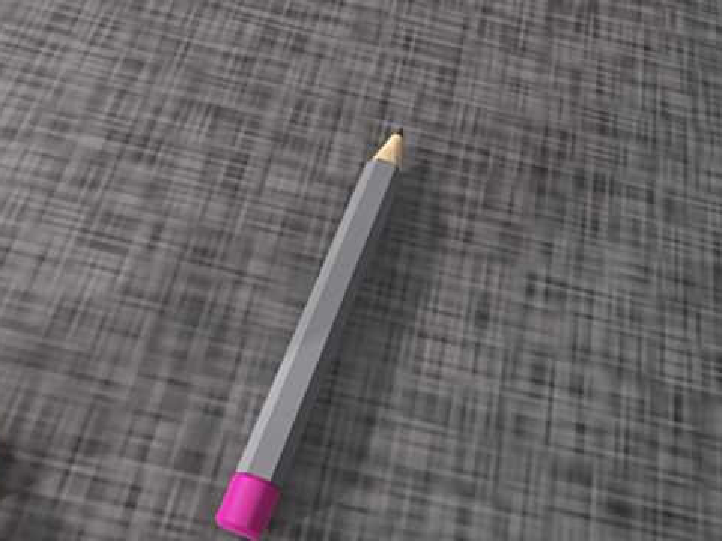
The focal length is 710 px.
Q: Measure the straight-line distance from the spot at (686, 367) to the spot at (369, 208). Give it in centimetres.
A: Around 9.2 centimeters.
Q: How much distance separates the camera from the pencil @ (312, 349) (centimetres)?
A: Around 16.3 centimeters.
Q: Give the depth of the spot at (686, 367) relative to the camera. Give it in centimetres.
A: Around 18.3 centimeters.
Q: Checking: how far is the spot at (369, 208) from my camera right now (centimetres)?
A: Around 18.1 centimeters.
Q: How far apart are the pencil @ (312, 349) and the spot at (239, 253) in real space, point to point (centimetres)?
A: Around 3.6 centimeters.
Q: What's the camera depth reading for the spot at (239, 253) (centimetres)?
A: Around 18.2 centimeters.
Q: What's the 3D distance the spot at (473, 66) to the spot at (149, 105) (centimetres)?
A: Around 9.7 centimeters.
